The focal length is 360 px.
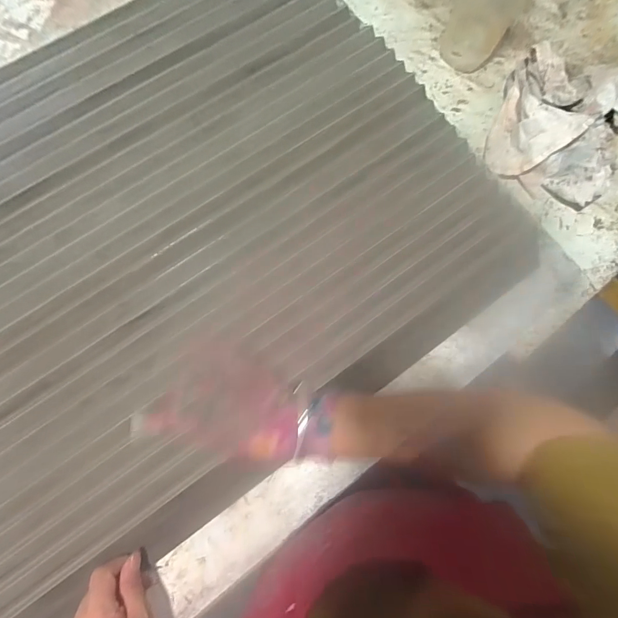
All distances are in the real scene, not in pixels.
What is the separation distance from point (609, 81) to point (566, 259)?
25.9 centimetres

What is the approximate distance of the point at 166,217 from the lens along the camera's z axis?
1.320ft

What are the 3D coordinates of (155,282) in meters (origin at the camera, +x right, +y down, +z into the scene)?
(-0.162, -0.027, 0.390)

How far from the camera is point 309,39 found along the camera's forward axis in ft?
1.461

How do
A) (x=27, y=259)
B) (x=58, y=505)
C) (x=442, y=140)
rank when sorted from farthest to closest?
(x=442, y=140) → (x=27, y=259) → (x=58, y=505)

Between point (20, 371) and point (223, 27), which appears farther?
point (223, 27)

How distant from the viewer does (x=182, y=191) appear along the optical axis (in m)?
0.410

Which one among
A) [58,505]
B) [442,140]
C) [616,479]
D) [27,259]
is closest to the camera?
[616,479]

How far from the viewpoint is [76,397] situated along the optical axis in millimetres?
366

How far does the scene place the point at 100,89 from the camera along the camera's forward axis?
426mm

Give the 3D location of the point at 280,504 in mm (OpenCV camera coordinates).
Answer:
(-31, 218, 390)

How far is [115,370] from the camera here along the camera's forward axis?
369mm

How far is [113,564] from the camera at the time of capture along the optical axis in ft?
1.086

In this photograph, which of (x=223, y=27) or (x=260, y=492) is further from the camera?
(x=223, y=27)

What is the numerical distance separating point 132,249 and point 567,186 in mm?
550

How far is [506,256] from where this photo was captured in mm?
430

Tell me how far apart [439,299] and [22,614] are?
1.691 feet

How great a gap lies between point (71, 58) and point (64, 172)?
0.143m

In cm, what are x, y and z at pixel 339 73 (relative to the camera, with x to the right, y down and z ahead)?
(3.8, -27.7, 43.4)

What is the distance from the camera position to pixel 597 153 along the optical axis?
1.512 ft

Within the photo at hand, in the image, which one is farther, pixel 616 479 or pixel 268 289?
pixel 268 289

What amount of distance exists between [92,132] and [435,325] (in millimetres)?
447

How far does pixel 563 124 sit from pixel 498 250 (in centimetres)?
18.5
